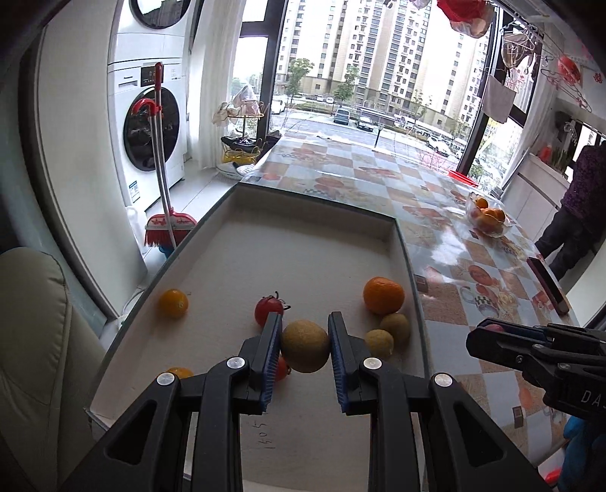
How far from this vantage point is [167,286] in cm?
16.7

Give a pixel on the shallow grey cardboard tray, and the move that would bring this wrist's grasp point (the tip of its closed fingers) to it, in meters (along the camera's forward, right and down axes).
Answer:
(398, 242), offset (0.125, 0.108, -0.054)

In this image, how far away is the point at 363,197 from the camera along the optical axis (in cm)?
38.5

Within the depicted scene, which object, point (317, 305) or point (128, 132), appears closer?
point (317, 305)

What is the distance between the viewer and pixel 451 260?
29.6 cm

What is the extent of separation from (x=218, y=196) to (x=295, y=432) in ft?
4.75

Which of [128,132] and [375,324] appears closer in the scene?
[375,324]

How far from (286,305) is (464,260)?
11.32 inches

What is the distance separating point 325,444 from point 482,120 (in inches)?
87.75

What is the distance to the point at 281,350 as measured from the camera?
4.23 inches

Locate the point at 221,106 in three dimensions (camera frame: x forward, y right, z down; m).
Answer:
(1.225, -0.555, -1.000)

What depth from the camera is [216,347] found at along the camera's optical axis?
157 mm

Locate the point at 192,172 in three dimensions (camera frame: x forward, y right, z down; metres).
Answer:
(1.567, -0.875, -0.668)

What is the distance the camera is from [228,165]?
60.64 inches

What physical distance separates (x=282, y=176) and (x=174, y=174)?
135.5 cm

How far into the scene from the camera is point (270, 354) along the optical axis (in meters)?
0.09

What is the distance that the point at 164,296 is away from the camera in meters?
0.16

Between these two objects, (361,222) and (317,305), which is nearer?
(317,305)
